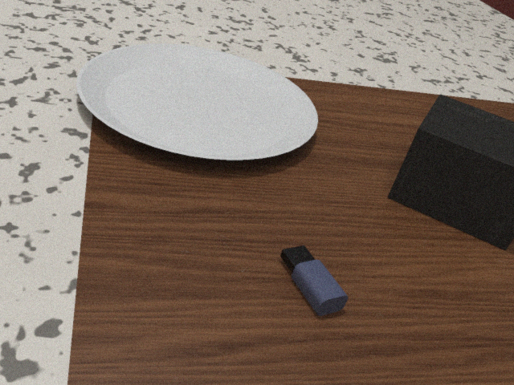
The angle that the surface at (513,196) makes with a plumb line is 0 deg.
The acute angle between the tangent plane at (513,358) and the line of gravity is 90 deg.
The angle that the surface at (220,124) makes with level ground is 0 deg.
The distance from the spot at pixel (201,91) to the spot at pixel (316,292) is 0.189 m.
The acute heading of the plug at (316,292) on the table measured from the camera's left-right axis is 63 deg.
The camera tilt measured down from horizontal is 35 deg.
